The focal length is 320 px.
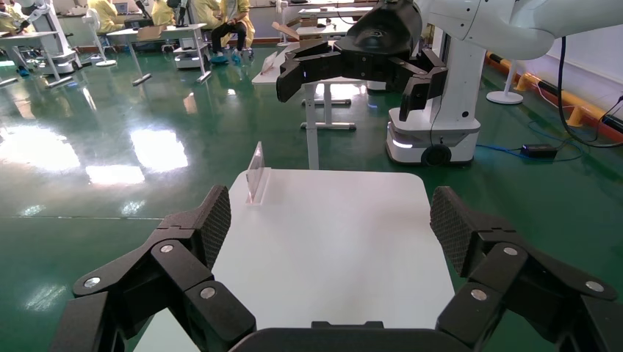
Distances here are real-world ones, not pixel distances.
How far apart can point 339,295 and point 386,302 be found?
8.7 centimetres

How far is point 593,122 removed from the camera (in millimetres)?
2157

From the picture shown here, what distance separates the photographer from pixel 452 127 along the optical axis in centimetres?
180.6

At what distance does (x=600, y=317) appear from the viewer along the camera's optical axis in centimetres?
8.0

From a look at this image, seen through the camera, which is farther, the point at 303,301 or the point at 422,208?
the point at 422,208

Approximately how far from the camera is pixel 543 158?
2056 mm

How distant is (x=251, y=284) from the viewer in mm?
598

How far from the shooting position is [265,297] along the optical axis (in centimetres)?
57.7

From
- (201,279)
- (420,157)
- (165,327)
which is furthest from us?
(420,157)

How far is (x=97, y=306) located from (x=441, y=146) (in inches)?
77.86

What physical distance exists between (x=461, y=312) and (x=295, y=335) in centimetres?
4.1

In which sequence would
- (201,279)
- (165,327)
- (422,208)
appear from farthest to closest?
(422,208) → (165,327) → (201,279)

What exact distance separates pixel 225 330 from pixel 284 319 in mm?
511

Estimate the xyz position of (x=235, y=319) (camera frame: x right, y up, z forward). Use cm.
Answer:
(-1.9, -3.4, 7.8)

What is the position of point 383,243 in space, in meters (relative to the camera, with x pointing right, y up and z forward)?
(0.157, -0.141, 0.701)

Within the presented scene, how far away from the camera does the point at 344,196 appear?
0.829m

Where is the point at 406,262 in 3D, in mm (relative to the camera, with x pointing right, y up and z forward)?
(195, -173, 661)

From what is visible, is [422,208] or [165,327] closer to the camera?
[165,327]

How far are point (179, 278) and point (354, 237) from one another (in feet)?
2.107

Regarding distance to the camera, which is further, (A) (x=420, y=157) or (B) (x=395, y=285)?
(A) (x=420, y=157)

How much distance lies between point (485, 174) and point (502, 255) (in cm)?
203.2

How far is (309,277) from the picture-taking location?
0.618 meters

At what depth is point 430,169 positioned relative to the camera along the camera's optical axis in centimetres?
189.8
